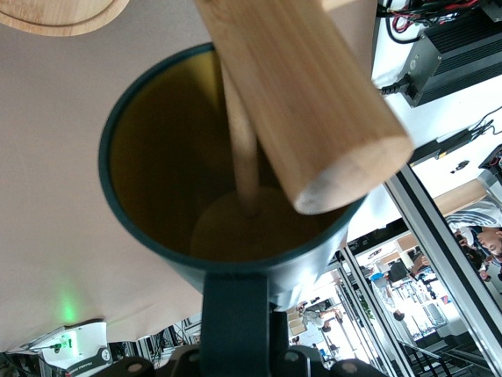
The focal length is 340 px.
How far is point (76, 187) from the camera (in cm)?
49.7
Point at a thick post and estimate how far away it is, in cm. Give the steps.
Position in the image: (314, 97)
Endpoints: (248, 113), (358, 60)
Apparent size = sqrt((358 - 248)^2 + (113 - 60)^2) = 122 px
Real size ≈ 2.2 cm
Distance = focal length * real size / apparent size = 340 * 2.2 / 122 = 6.1 cm
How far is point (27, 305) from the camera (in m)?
0.80
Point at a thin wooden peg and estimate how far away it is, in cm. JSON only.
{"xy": [240, 141], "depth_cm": 10.8}
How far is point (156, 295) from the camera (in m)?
1.18
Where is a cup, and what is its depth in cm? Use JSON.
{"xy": [198, 168], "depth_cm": 14.9}
